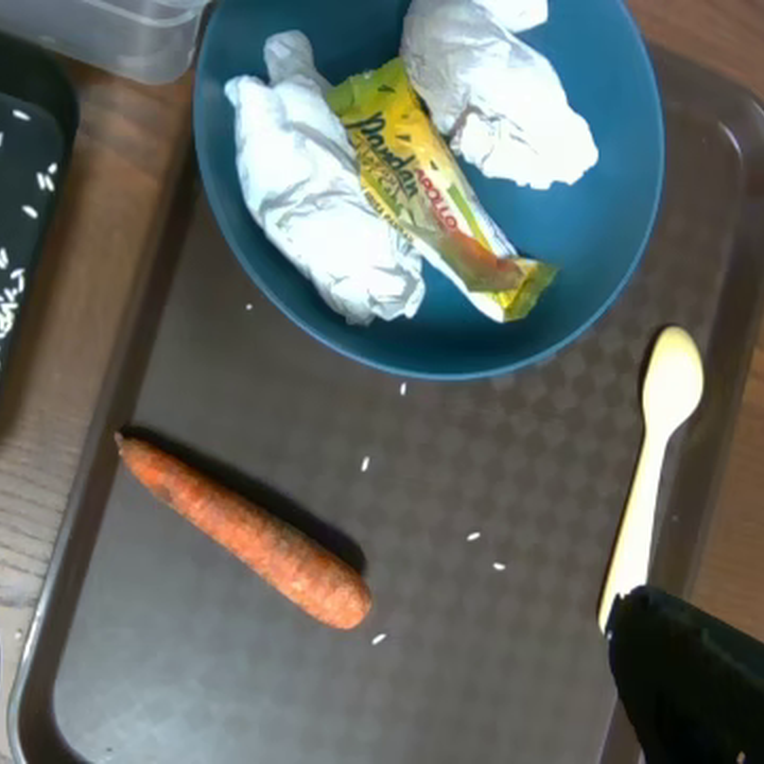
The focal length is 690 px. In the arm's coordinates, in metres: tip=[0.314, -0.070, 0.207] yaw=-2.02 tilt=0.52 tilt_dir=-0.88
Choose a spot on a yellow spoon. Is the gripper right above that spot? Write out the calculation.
Yellow spoon: at (671, 385)
Going straight down, the gripper lands at: (184, 466)
Gap right in the picture ≈ 0.243 m
Gap up in the picture ≈ 0.037 m
Picture right, in the arm's axes = (cos(yaw), sin(yaw)) = (cos(-2.02), sin(-2.02)) = (-0.434, -0.901)
Picture up, in the arm's axes = (-sin(yaw), cos(yaw)) = (0.901, -0.434)
Move = gap right * picture right + gap up * picture up = 0.243 * (-0.434, -0.901) + 0.037 * (0.901, -0.434) = (-0.072, -0.235) m
Goal = tip + move = (0.314, -0.070) + (-0.072, -0.235) = (0.242, -0.305) m
Distance to move = sqrt((-0.072)^2 + (-0.235)^2) = 0.246 m
Lined up (within 0.02 m)? 0.246 >= 0.02, so no
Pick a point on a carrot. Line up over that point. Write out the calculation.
Carrot: at (300, 569)
Going straight down, the gripper lands at: (184, 466)
Gap right in the picture ≈ 0.048 m
Gap up in the picture ≈ -0.042 m
Picture right, in the arm's axes = (cos(yaw), sin(yaw)) = (cos(-2.02), sin(-2.02)) = (-0.434, -0.901)
Picture up, in the arm's axes = (-sin(yaw), cos(yaw)) = (0.901, -0.434)
Move = gap right * picture right + gap up * picture up = 0.048 * (-0.434, -0.901) + (-0.042) * (0.901, -0.434) = (-0.059, -0.025) m
Goal = tip + move = (0.314, -0.070) + (-0.059, -0.025) = (0.255, -0.095) m
Distance to move = sqrt((-0.059)^2 + (-0.025)^2) = 0.064 m
Lined up before moving (within 0.02 m)? 0.064 >= 0.02, so no
